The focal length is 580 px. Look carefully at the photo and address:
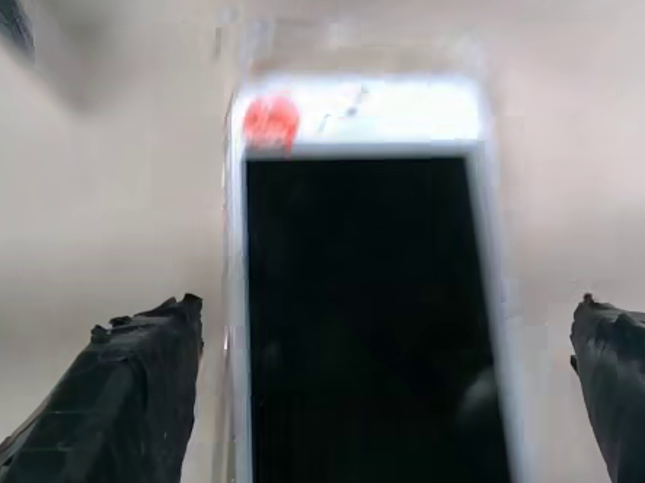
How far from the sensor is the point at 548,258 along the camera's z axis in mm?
127

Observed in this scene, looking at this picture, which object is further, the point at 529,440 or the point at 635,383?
the point at 529,440

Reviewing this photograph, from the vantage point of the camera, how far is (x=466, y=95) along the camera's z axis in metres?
0.140

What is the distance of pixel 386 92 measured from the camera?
0.452 feet

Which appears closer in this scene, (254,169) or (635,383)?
(635,383)

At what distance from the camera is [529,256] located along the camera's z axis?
0.419 ft

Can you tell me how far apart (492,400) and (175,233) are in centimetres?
7.6

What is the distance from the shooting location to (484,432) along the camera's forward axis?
0.114 meters

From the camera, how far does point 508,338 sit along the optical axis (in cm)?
12.2

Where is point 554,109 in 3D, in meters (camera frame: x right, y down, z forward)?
(0.056, -0.032, 0.139)

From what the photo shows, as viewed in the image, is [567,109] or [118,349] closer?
[118,349]

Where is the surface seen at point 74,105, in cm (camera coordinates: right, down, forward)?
(-5.5, -3.0, 13.1)

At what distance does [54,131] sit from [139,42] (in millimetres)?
28

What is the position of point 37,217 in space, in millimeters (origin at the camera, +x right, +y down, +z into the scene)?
(-61, -5, 124)

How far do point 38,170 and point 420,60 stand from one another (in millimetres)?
91

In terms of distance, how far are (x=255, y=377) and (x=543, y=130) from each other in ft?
0.289

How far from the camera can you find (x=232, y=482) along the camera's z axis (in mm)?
109

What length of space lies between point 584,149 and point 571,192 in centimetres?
1.2

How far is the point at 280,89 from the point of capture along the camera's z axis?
136mm

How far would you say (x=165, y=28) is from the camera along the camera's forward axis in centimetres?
13.8

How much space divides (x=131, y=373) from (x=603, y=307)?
70mm
